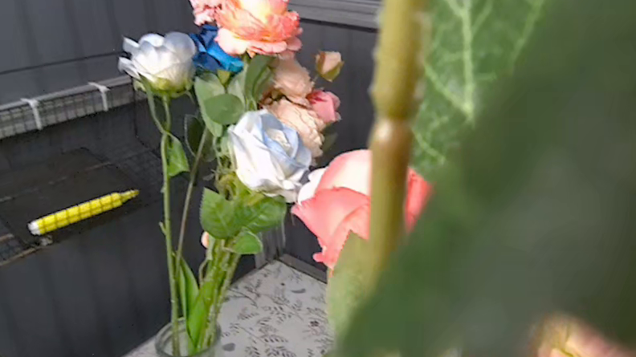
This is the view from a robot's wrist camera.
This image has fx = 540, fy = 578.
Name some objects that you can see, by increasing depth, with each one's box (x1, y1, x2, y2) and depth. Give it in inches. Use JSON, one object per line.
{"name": "white rose", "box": [227, 110, 312, 201], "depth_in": 17.4}
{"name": "blue flower", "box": [192, 25, 244, 73], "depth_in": 21.1}
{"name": "white rose", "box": [119, 32, 197, 94], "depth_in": 21.6}
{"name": "pale pink rose", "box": [267, 98, 325, 158], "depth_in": 21.6}
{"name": "pale pink rose", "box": [267, 54, 314, 103], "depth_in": 21.8}
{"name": "pale pink rose", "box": [307, 91, 340, 127], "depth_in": 23.4}

